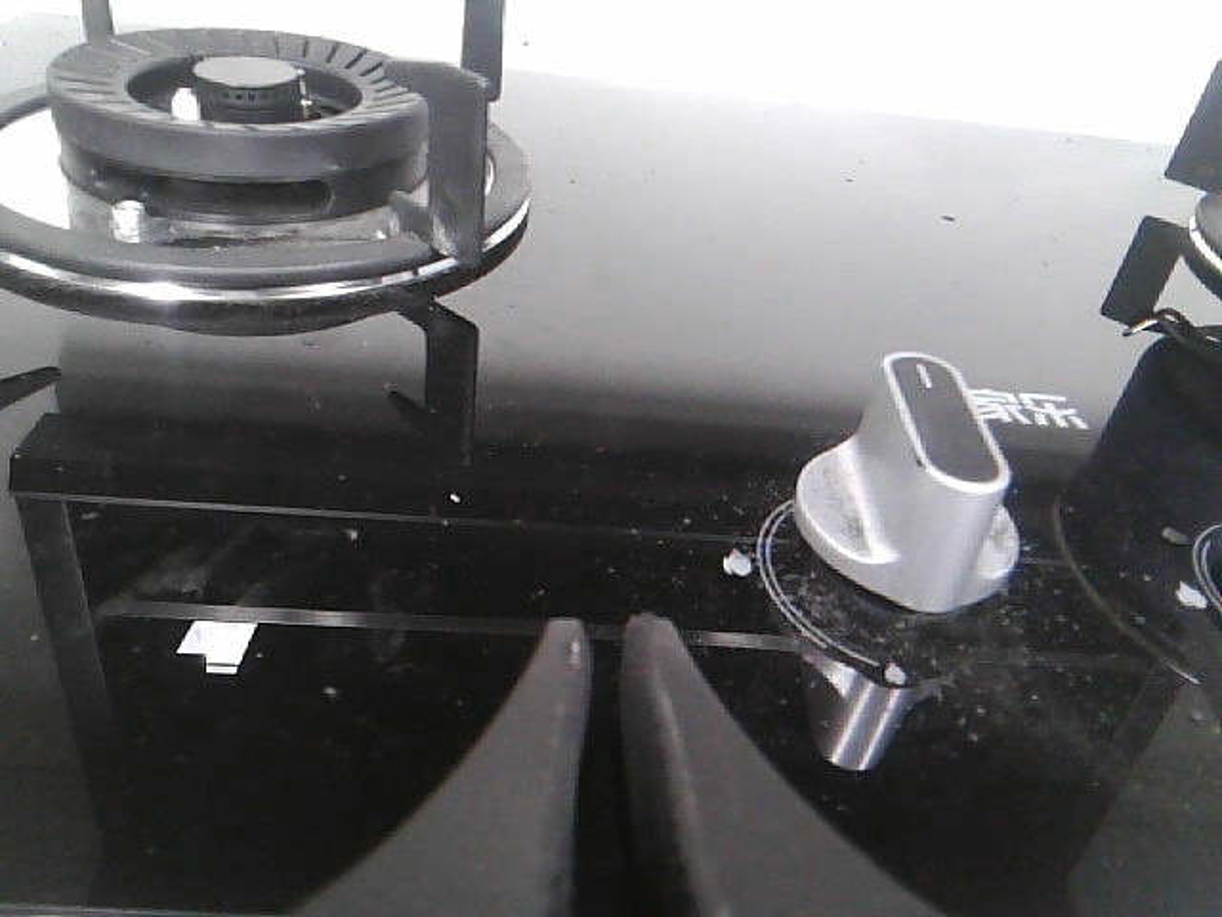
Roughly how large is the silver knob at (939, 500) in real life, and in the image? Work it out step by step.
Actual size ≈ 3.8 cm
Edge pixels: (852, 437), (1016, 557)
Size in pixels = √((1016 - 852)² + (557 - 437)²) = 203 px
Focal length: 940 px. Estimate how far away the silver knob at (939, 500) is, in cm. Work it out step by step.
Depth = focal length × actual size / size in pixels = 940 × 3.8 / 203 = 17.6 cm
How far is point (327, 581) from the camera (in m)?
0.178
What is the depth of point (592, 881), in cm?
13.7
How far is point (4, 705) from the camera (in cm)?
14.7
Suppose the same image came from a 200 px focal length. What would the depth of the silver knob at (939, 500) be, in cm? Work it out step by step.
Depth = focal length × actual size / size in pixels = 200 × 3.8 / 203 = 3.7 cm
